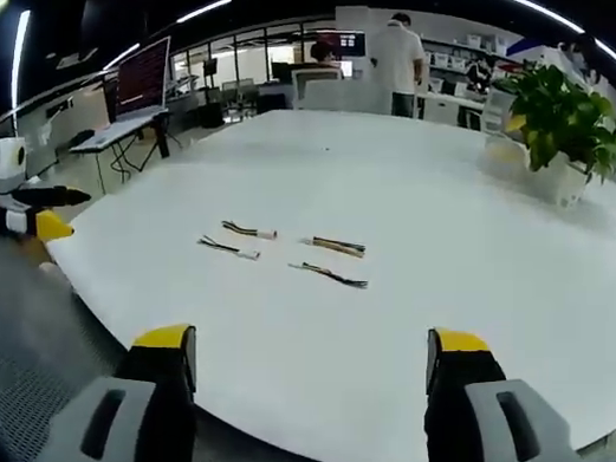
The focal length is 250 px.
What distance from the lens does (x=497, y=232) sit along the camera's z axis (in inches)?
12.36

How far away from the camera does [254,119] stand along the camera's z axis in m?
1.047

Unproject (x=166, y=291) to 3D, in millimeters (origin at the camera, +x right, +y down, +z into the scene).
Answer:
(-170, 74, 259)

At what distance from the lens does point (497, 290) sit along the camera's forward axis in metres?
0.229

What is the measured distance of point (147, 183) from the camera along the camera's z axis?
53.4 cm

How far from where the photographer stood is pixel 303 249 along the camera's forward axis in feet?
1.027

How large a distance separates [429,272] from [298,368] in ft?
0.597

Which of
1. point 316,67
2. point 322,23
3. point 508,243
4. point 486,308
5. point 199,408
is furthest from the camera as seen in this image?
point 322,23

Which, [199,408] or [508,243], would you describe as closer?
[199,408]

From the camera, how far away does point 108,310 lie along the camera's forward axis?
0.226 meters

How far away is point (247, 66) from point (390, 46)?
378.2cm

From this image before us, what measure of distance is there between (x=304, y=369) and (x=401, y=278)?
0.146m

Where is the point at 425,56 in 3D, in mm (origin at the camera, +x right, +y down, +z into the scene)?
(1298, -1907, 2016)

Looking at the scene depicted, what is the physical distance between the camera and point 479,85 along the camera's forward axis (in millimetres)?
3163

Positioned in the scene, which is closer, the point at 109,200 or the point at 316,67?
the point at 109,200

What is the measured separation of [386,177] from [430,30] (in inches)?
235.75

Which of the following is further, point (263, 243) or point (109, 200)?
point (109, 200)

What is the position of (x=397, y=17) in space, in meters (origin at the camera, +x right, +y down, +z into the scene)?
(1.036, -2.422, 1.911)

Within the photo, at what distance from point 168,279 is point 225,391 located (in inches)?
6.54

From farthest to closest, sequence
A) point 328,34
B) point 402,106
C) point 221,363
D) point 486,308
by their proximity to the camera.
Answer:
point 328,34 > point 402,106 > point 486,308 > point 221,363

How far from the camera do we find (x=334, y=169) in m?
0.511

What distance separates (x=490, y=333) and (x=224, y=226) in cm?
37.4

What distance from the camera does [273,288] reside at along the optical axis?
0.263 m
